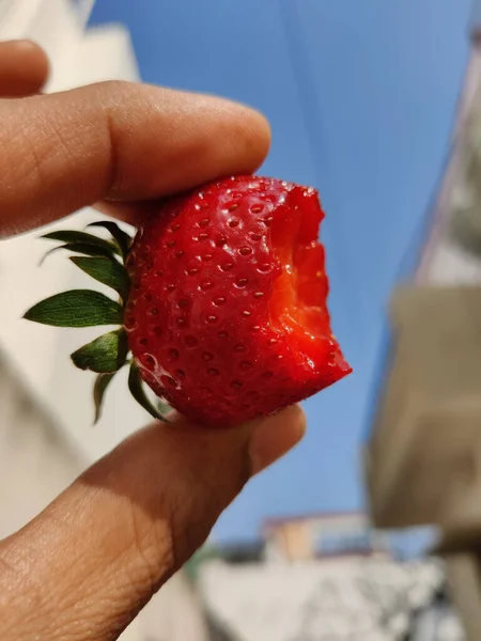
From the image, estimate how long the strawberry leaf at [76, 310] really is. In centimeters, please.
1.2 cm
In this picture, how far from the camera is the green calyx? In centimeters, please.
13.2 cm
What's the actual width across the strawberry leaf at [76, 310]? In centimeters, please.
0.5 cm
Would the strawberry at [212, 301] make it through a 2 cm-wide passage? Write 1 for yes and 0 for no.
0
